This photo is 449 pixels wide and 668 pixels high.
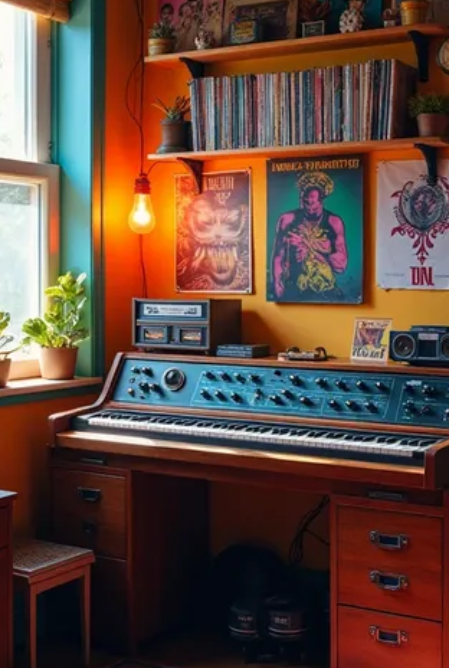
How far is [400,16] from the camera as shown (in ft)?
12.8

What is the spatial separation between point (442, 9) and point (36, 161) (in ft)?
5.42

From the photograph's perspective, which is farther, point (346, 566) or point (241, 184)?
point (241, 184)

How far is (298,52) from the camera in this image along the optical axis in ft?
14.0

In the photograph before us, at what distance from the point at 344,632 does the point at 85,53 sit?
7.98 ft

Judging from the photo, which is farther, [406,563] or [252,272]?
[252,272]

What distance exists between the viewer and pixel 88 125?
14.4 feet

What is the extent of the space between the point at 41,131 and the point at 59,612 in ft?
6.21

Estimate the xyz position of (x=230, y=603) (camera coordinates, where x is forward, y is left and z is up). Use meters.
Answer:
(4.10, -0.02, -1.01)

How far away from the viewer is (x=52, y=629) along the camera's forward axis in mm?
4136

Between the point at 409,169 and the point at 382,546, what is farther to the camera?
the point at 409,169

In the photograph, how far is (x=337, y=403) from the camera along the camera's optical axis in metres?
3.73

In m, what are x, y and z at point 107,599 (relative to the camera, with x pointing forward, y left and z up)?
(3.95, 0.43, -0.96)

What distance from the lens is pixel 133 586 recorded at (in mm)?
3913

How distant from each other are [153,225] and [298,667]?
1847 millimetres

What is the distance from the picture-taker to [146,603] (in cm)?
399

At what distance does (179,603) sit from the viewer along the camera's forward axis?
420 cm

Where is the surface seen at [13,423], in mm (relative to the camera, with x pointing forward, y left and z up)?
(4022, 775, -331)

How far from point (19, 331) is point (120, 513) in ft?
2.91

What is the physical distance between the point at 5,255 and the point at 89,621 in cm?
142

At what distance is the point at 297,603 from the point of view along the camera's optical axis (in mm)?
3886
